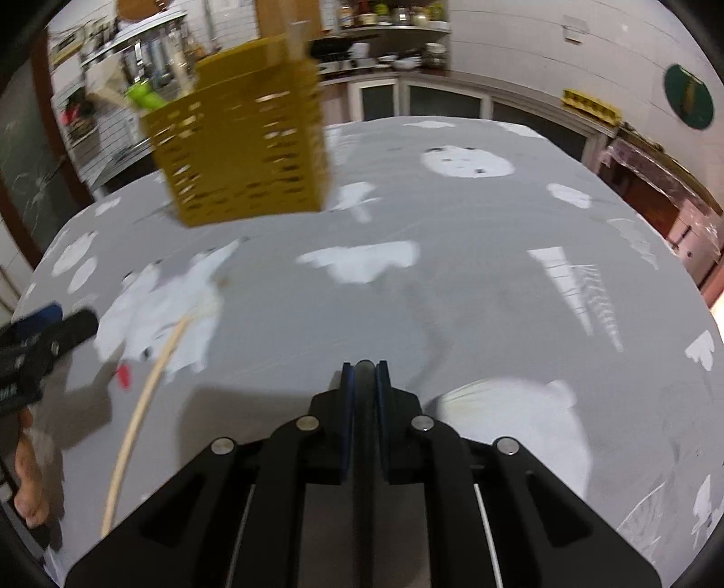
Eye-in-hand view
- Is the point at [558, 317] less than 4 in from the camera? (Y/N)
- N
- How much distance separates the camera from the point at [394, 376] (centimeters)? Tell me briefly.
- The z-distance from the camera to the point at [394, 376] is 13.2 cm.
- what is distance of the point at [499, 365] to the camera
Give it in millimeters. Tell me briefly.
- The point at [499, 365] sits 130 mm from the camera.
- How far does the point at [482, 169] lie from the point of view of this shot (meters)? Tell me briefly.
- Relative to the camera, the point at [482, 169] sits at a depth of 0.266 m.
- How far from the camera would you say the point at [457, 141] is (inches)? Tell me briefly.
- Measured from the camera, the point at [457, 141] is 12.6 in away.
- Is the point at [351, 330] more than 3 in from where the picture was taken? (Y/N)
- Y
